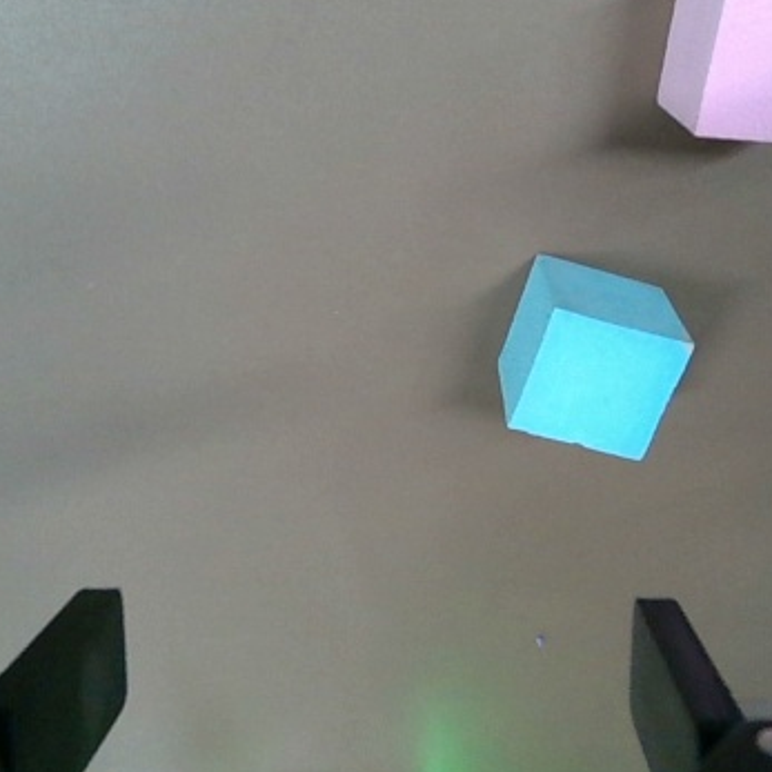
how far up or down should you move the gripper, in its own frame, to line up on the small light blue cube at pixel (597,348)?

The gripper's vertical error to the small light blue cube at pixel (597,348), expressed in its own frame, is 3.2 centimeters up.

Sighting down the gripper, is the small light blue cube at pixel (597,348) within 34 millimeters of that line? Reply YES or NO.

NO.

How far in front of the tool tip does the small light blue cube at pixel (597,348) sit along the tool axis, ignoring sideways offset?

The forward offset of the small light blue cube at pixel (597,348) from the gripper's fingertips along the tool axis is 18.8 centimeters.

